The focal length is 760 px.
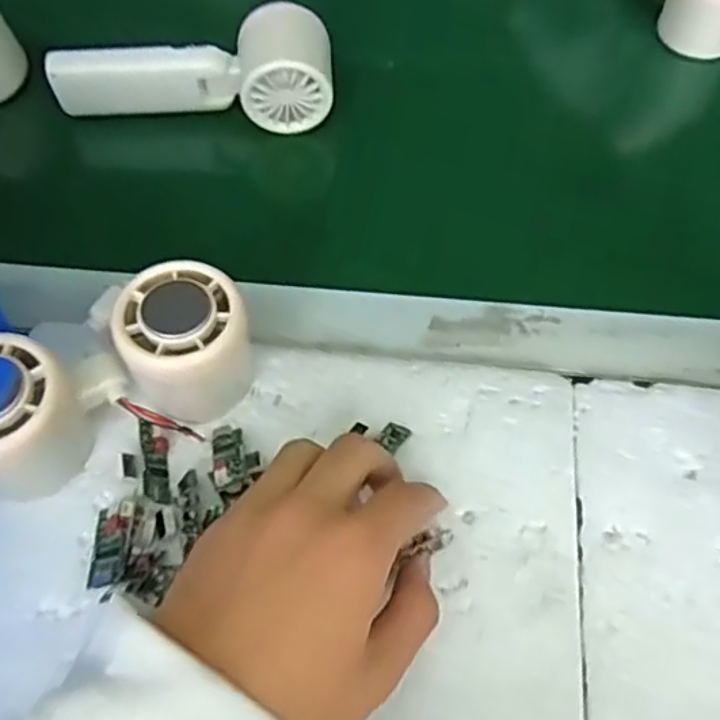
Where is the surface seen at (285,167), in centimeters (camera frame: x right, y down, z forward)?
(-4.8, -12.4, 48.8)

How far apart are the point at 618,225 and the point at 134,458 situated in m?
0.675

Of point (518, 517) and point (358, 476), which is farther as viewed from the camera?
point (518, 517)

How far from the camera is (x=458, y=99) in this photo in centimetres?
79.8

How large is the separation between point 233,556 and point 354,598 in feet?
0.138

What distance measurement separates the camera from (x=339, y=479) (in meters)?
0.283

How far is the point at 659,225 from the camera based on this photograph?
2.793ft

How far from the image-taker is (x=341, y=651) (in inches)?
9.69

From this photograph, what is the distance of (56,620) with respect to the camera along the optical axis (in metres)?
0.316

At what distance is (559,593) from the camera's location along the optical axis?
0.322 m

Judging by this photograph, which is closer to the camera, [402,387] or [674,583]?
[674,583]

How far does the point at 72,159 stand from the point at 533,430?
1.159 ft

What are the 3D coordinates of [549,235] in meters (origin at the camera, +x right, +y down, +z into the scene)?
(0.213, -0.140, 0.848)

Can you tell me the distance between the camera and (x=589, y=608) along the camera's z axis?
0.320 m

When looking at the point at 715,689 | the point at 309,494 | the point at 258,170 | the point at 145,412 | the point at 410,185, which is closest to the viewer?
the point at 309,494

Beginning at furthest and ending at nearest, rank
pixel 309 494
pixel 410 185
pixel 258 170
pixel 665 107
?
pixel 410 185
pixel 665 107
pixel 258 170
pixel 309 494

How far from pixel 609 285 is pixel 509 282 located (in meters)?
0.120

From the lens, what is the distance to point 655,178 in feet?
2.741

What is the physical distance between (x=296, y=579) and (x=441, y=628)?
0.096m

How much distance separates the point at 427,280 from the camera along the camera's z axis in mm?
818

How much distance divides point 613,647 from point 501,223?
58.7 cm

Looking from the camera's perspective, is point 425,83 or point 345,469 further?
point 425,83

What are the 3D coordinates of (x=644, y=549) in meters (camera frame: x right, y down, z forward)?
(0.125, 0.083, 0.332)
